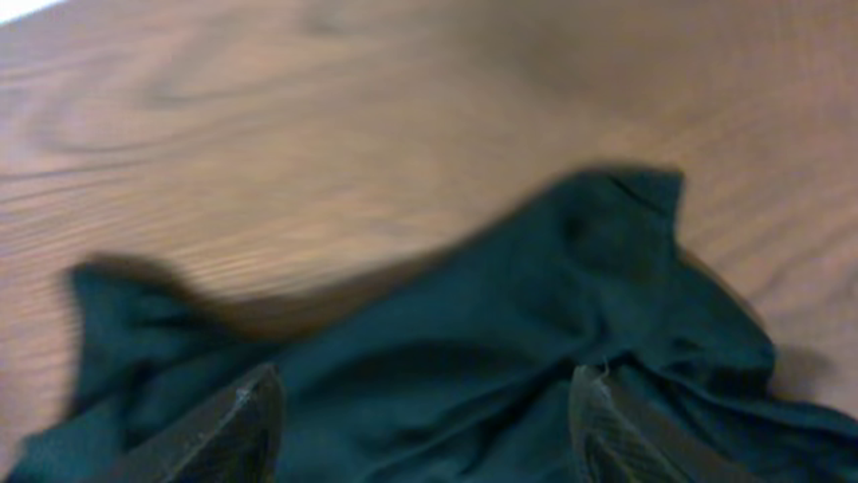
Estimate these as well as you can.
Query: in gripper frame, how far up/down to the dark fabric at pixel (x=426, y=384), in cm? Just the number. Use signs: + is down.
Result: 12.4
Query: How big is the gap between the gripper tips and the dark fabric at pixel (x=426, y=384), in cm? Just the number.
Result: 18.5
